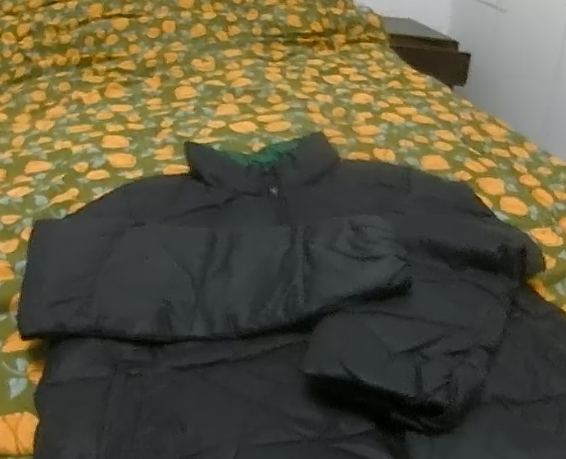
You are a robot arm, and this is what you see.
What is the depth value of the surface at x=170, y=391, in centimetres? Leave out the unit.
36.1
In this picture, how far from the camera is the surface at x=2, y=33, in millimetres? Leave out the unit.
1324
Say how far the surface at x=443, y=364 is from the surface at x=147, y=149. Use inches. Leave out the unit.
25.0
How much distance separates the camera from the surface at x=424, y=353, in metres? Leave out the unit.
0.346
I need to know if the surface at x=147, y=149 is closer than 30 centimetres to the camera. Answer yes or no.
No.
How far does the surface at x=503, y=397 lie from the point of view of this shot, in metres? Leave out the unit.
0.349
